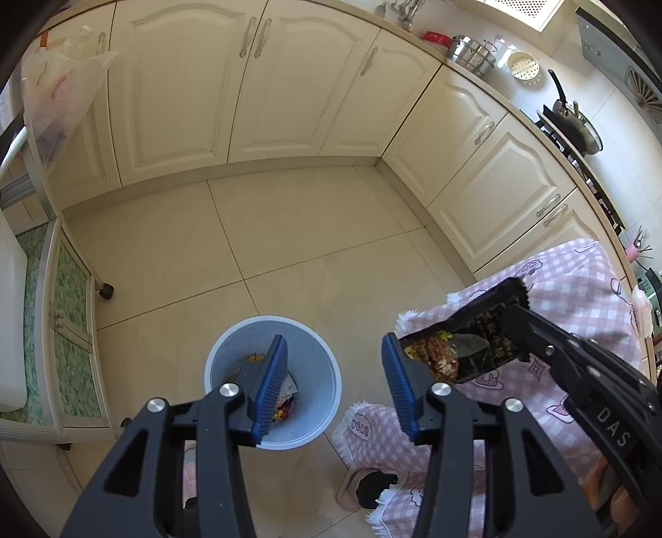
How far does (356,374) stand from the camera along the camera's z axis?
0.74 metres

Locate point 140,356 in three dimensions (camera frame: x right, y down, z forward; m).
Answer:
(-0.525, 0.217, 0.519)

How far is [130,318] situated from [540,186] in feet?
4.87

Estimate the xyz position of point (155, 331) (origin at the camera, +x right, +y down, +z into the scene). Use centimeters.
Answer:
(-49.6, 15.4, 57.0)

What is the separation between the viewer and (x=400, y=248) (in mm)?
1107

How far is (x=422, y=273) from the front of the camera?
108.0 centimetres

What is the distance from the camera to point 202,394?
547mm

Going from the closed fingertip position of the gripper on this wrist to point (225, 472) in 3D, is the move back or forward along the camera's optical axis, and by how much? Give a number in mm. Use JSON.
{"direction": "back", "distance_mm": 87}

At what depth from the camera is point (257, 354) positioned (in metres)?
0.57

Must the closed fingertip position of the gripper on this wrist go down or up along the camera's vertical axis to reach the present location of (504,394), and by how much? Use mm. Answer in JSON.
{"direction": "down", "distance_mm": 127}

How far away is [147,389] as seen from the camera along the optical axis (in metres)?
0.49

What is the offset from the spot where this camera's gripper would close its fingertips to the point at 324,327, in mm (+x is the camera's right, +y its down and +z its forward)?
(-29, 126, 651)

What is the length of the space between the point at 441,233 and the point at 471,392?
101.8 cm

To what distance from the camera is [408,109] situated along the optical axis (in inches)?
41.45

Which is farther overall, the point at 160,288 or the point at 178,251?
the point at 178,251

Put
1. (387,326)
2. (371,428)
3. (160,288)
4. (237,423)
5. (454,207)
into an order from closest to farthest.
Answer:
(237,423), (371,428), (160,288), (387,326), (454,207)

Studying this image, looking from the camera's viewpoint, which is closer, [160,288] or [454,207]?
[160,288]

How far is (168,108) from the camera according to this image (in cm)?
52.2

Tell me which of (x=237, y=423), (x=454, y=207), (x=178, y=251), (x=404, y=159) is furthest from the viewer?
(x=404, y=159)

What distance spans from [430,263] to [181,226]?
1063 millimetres

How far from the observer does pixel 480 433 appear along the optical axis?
0.06m

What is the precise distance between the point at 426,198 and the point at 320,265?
699mm

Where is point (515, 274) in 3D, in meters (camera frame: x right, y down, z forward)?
(0.340, -0.003, 0.388)

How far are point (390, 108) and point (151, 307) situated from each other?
125.9 cm

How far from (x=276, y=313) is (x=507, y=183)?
1.03 m

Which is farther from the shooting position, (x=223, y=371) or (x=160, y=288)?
(x=160, y=288)

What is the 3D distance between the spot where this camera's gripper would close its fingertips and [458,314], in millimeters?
75
